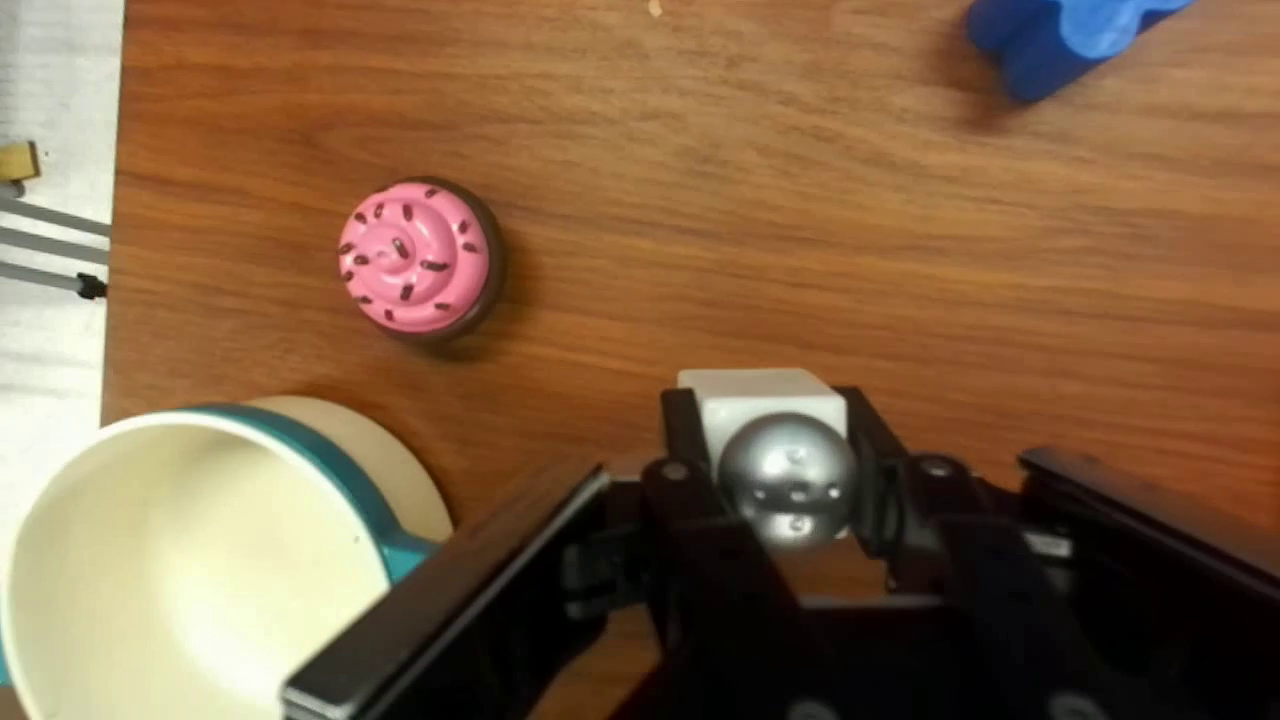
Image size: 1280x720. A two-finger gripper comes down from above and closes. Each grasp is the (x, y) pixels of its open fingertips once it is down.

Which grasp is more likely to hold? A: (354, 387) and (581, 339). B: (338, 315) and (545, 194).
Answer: B

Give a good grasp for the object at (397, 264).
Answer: [[433, 373], [451, 144]]

